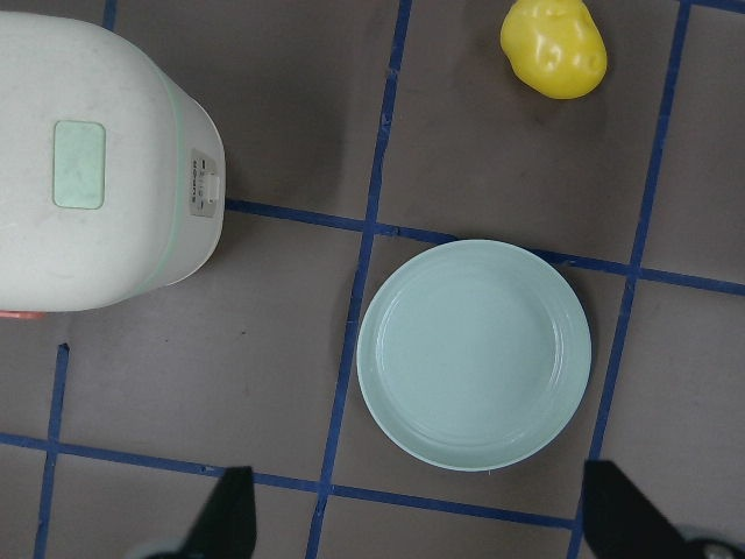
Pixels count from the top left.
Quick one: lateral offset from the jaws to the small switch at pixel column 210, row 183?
left: 13.1 cm
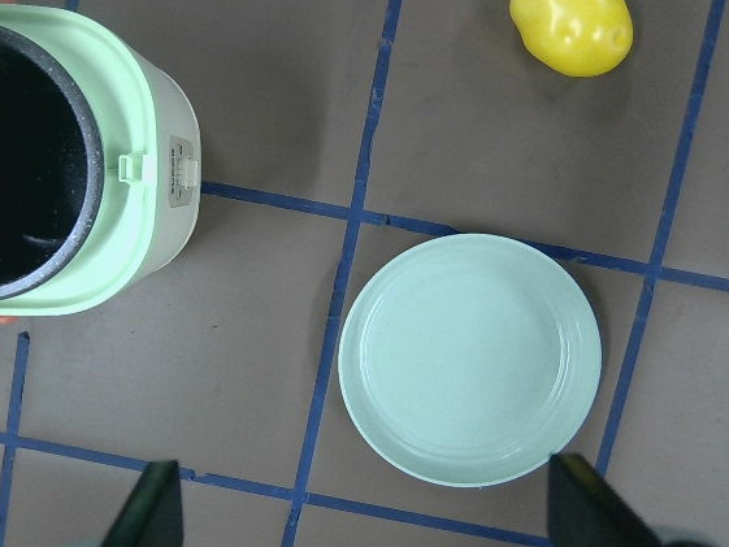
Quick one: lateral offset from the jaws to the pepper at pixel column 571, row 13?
right: 16.1 cm
